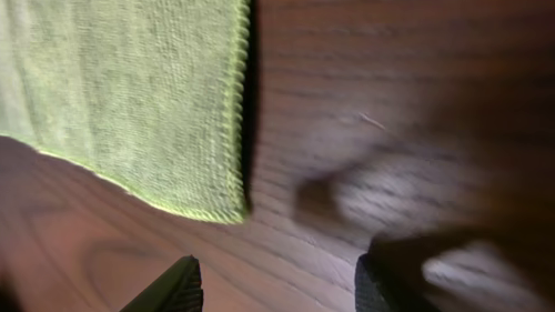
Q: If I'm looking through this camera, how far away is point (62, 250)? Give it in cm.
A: 24.4 cm.
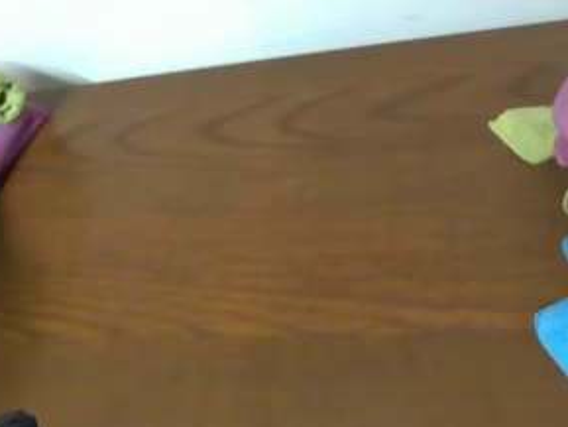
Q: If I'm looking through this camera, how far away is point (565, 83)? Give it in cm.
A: 57.0 cm.
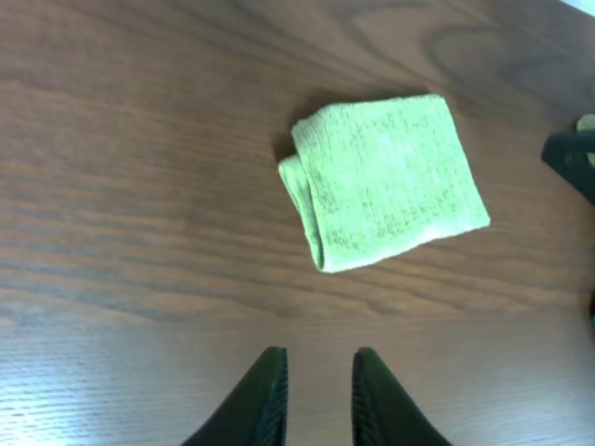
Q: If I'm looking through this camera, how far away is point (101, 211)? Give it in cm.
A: 26.2 cm.
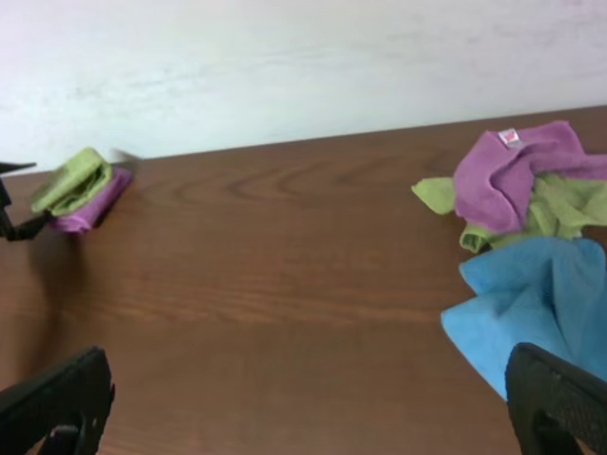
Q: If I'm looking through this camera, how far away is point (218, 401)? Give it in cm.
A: 50.1 cm.
